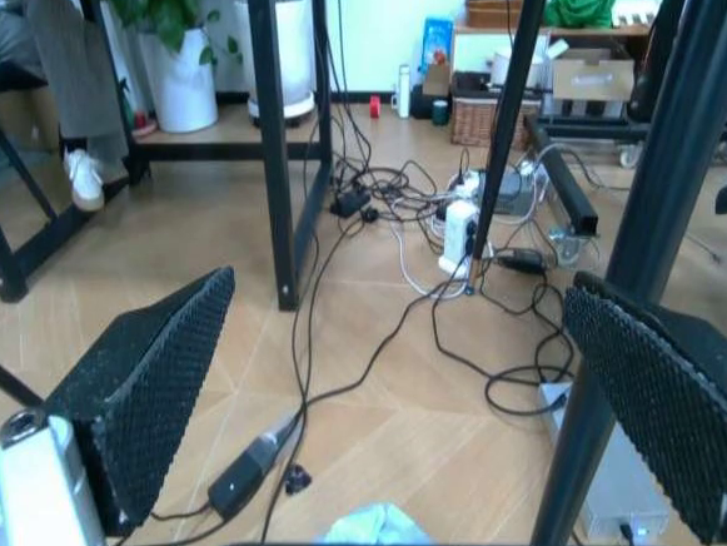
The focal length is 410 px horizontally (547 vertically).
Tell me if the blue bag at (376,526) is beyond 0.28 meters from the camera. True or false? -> True
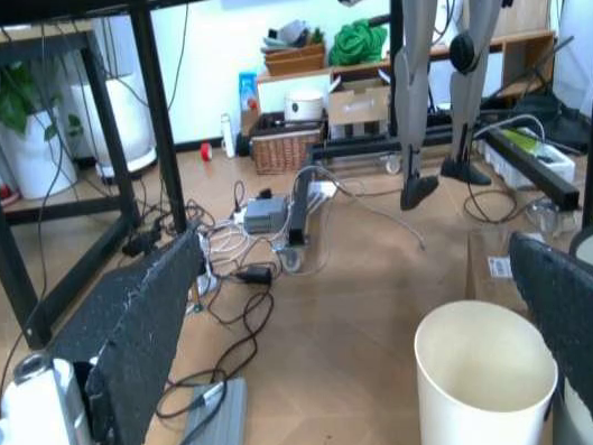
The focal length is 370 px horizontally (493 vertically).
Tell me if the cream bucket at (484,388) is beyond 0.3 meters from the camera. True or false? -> True
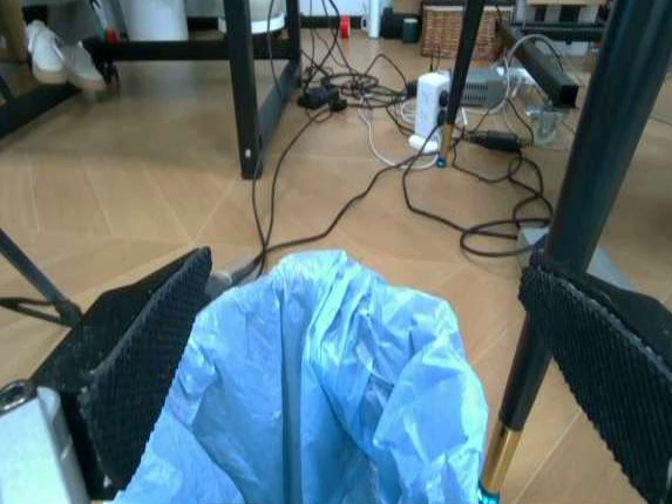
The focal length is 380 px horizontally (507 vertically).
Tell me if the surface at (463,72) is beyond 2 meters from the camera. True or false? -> False
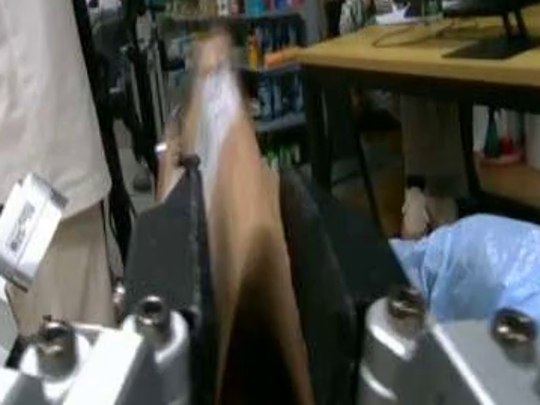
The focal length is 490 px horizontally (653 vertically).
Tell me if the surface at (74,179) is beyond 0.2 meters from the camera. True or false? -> True
